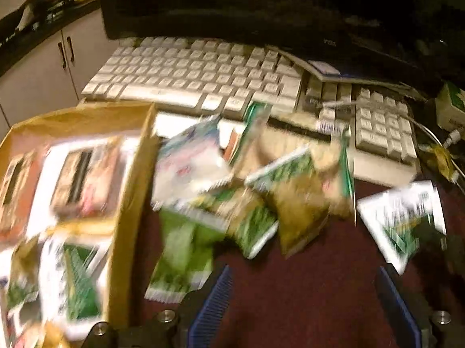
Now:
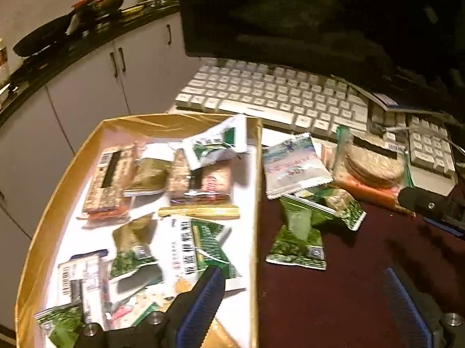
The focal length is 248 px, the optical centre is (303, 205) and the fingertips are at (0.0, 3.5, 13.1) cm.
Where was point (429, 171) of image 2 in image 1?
[382, 157]
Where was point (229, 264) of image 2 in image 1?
[95, 301]
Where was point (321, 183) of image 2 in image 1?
[216, 183]
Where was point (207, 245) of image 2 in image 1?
[77, 275]
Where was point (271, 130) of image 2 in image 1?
[175, 116]
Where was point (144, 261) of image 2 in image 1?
[28, 294]
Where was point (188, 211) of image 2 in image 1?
[70, 229]
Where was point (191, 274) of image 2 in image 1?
[62, 313]
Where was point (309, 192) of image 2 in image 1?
[200, 196]
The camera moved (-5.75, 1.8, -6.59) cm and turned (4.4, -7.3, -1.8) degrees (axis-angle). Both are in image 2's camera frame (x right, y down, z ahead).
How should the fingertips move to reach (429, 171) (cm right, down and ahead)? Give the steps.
Same point in image 1: (382, 157)
Lens distortion: too large to triangulate
Depth by eye ≈ 31.3 cm
Right of the camera ≈ 17.6 cm
Down from the camera ≈ -4.7 cm
Offset = (right, down, depth) - fingertips = (17.6, -4.7, 31.3) - (0.0, 3.5, 13.1) = (17.6, -8.2, 18.2) cm
Is that point where the fingertips would close? no
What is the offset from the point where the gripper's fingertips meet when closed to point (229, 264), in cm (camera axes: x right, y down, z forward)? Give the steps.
Same point in image 1: (95, 301)
Lens distortion: too large to triangulate
Depth by eye ≈ 18.0 cm
Right of the camera ≈ -5.7 cm
Down from the camera ≈ 4.5 cm
Offset = (right, down, depth) - fingertips = (-5.7, 4.5, 18.0) - (0.0, 3.5, 13.1) = (-5.7, 1.0, 4.9) cm
Is that point where the fingertips would close? no
